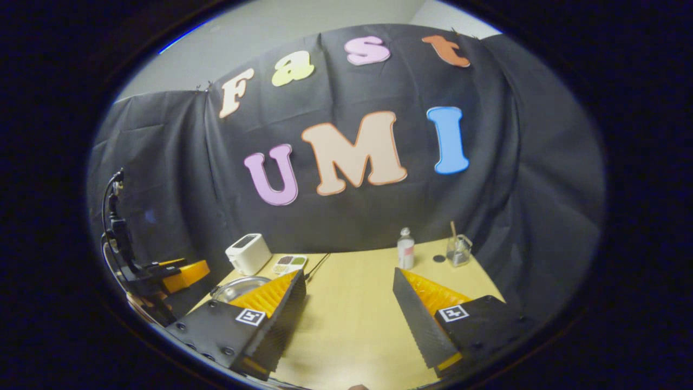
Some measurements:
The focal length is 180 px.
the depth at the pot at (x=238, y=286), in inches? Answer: 17.9
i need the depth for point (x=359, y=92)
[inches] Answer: 22.0
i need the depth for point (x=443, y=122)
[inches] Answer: 21.5
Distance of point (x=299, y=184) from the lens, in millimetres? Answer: 715
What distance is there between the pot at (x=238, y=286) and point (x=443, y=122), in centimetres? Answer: 103.4
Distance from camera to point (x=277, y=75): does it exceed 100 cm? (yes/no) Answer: no
